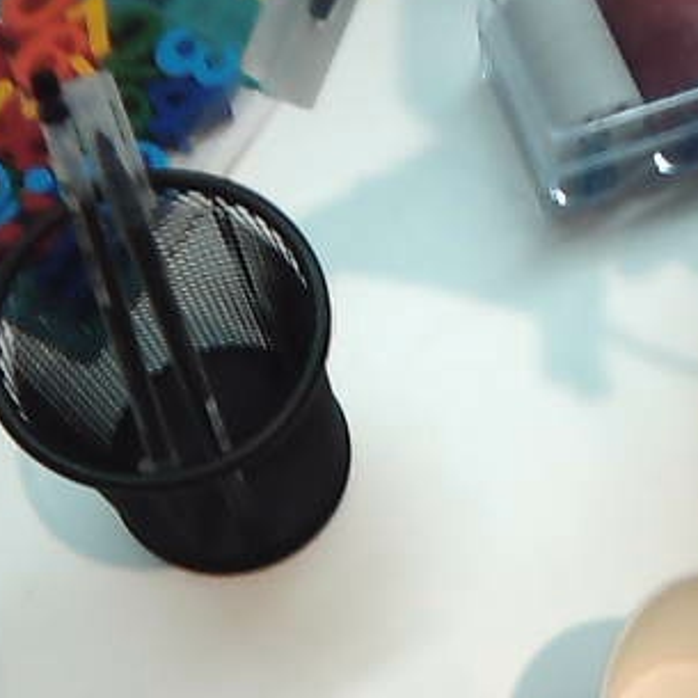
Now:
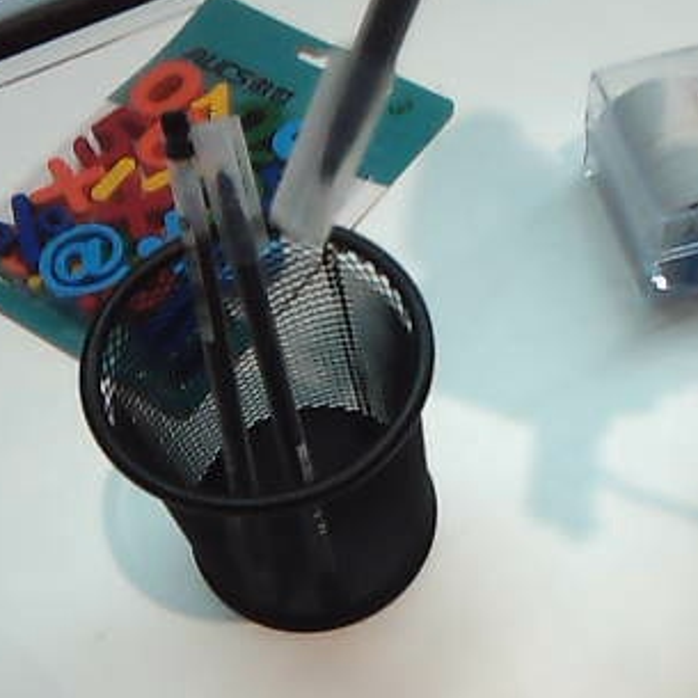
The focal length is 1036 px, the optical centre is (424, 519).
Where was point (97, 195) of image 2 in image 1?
out of view
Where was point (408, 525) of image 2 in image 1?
[323, 467]
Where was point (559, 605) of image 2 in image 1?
[472, 531]
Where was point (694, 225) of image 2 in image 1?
[588, 138]
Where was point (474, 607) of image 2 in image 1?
[391, 538]
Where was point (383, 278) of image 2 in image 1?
[274, 233]
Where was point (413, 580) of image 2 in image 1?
[334, 511]
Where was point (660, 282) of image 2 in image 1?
[558, 197]
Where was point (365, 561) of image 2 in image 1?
[282, 505]
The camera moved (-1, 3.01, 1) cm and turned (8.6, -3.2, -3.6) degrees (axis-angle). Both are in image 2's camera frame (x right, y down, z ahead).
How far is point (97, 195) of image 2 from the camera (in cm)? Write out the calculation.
Match in image 1: out of view, so can't triangulate
Depth by eye ~ 40.4 cm
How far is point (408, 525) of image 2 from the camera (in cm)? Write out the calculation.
Match in image 1: (323, 467)
Lens distortion: small
With the camera's turn undone = (323, 467) rotated by (-8.6, 3.2, 3.6) degrees = (380, 618)
Shift in y = 618 - 525 = 93 px
Pixels from centre = 618 - 519 = 99 px
Depth = (focal length * move down - pixels from centre * move ahead) / shift = (1036 * 3.01 - 99 * 1) / 93 = (3118.36 - 99) / 93 = 3019.36 / 93 = 32.5 cm
